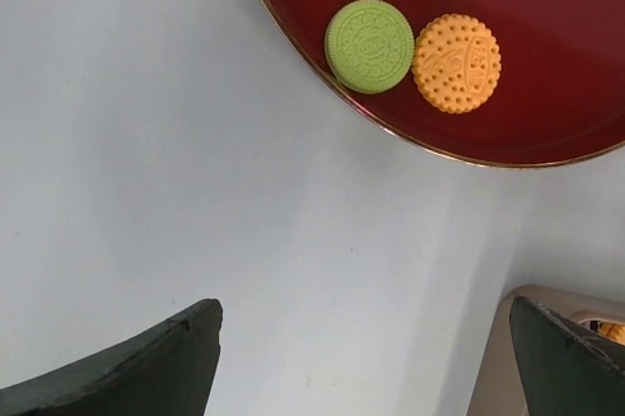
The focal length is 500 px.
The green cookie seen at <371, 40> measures 4.5 centimetres across.
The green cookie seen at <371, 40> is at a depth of 24.4 centimetres.
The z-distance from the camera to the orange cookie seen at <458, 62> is 25.2 centimetres.
